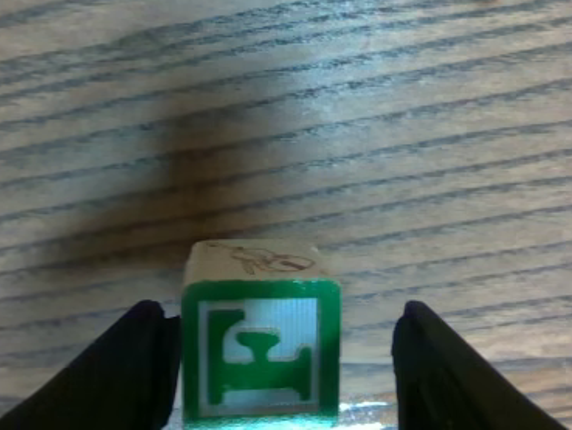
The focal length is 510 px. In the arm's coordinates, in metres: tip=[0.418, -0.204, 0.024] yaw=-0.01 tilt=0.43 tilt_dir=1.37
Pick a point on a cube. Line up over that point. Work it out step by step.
Cube: pixel (262, 291)
Where the gripper would land: (264, 329)
Error right in the image ≈ -0.001 m
Error up in the image ≈ 0.011 m
Image right, in the arm's axes = (cos(yaw), sin(yaw)) = (cos(-0.01), sin(-0.01)) = (1.000, -0.010)
Image up, in the arm's axes = (-sin(yaw), cos(yaw)) = (0.010, 1.000)
Move = error right × image right + error up × image up = -0.001 × (1.000, -0.010) + 0.011 × (0.010, 1.000) = (-0.001, 0.011) m
Target = tip + move = (0.418, -0.204) + (-0.001, 0.011) = (0.417, -0.193) m
Length of the move = √((-0.001)² + 0.011²) = 0.011 m
Lined up before moving (within 0.02 m)? 0.011 < 0.02, so yes
